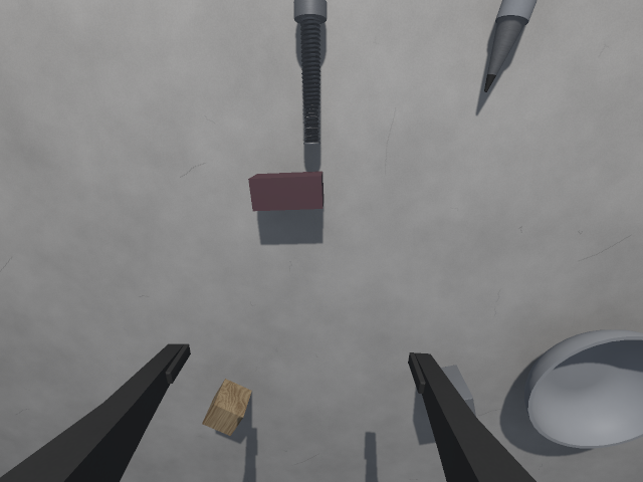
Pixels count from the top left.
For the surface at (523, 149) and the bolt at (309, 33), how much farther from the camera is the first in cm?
3.1 centimeters farther.
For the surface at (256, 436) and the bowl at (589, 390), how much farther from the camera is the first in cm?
4.9 centimeters farther.
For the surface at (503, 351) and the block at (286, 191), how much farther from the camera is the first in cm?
6.5 centimeters farther.
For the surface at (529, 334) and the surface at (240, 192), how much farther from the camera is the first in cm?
3.3 centimeters farther.
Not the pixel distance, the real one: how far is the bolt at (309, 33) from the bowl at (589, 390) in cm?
Around 36.4 centimeters, point to point.
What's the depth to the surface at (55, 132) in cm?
20.5 centimeters, roughly.
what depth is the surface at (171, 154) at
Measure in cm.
Estimated at 20.6 centimeters.
